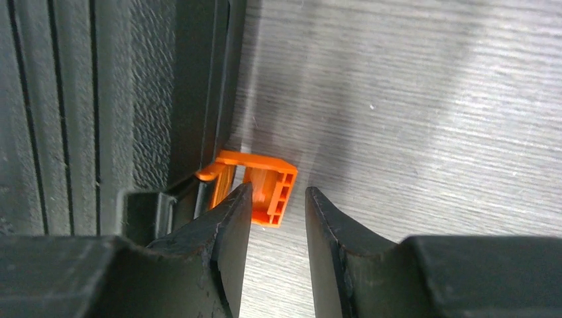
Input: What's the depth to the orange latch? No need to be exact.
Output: 6 inches
